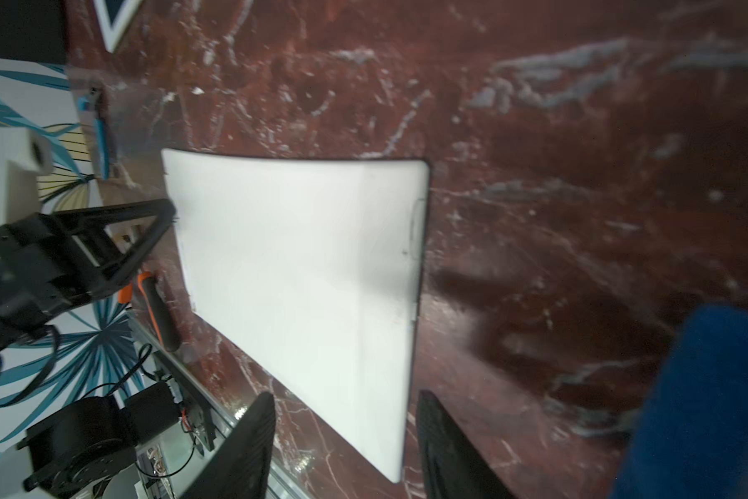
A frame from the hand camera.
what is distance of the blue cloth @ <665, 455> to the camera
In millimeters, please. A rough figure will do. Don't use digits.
sixty-six millimetres
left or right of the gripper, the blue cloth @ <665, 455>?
right
